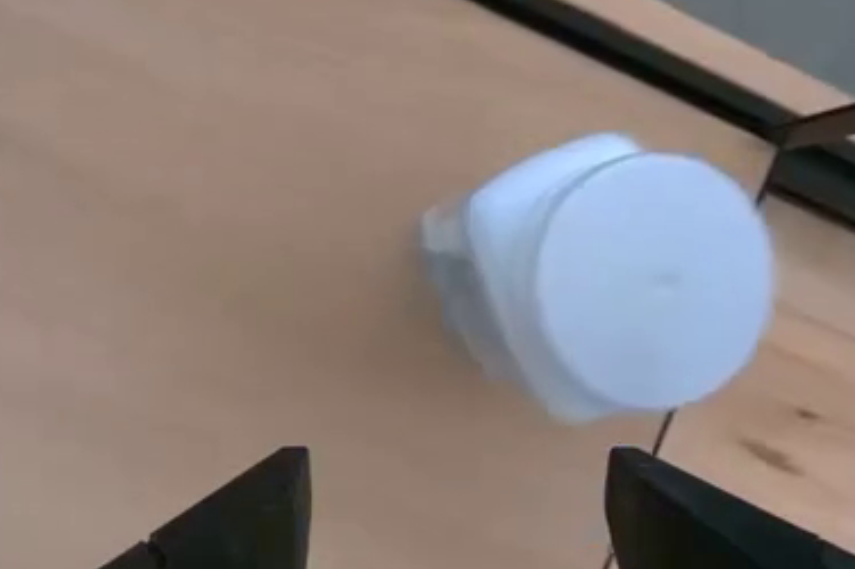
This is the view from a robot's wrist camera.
Planning a pinch grasp: is the white cap located at (653,265) narrower than the 0.02 m finger gap? Write 1 for yes and 0 for no. 0
